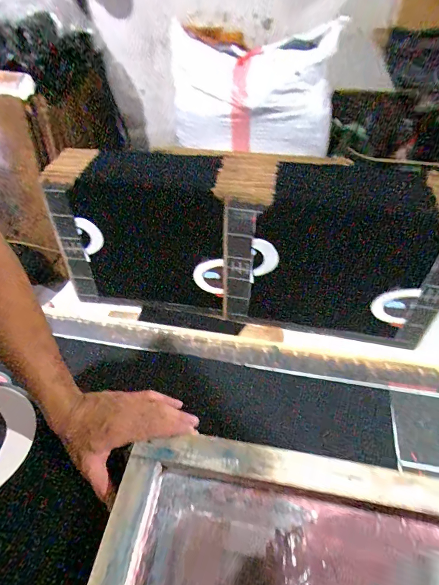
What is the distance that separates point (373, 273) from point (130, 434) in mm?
1113

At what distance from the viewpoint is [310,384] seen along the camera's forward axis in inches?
19.60

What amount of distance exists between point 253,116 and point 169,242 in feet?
1.91

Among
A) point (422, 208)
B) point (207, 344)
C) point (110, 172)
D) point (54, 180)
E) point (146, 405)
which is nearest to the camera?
point (146, 405)

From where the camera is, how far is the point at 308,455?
1.297 ft

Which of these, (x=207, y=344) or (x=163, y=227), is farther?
(x=163, y=227)

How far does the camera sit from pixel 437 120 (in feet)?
4.55

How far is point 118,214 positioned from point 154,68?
0.89 meters

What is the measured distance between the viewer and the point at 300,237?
120.1 centimetres

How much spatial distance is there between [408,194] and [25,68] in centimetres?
149.1

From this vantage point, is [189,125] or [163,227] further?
[163,227]

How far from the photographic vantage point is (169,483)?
0.41 m

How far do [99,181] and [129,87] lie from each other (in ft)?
2.65

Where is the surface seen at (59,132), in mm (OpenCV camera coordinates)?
(-658, -660, 1409)

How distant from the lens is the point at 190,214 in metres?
1.36

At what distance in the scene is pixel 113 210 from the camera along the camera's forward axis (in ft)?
4.78

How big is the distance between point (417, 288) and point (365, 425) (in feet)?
2.98

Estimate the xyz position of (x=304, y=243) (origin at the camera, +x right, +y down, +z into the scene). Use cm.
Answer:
(30.3, -17.5, 122.0)

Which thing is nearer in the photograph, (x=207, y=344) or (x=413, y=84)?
(x=207, y=344)

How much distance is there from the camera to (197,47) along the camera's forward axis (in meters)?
1.16

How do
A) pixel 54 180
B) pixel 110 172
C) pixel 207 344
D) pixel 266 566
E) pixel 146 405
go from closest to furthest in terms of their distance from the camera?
pixel 266 566, pixel 146 405, pixel 207 344, pixel 54 180, pixel 110 172

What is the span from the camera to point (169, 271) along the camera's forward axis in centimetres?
150.8

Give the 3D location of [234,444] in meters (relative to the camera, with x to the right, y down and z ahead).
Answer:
(0.018, 0.181, 0.406)
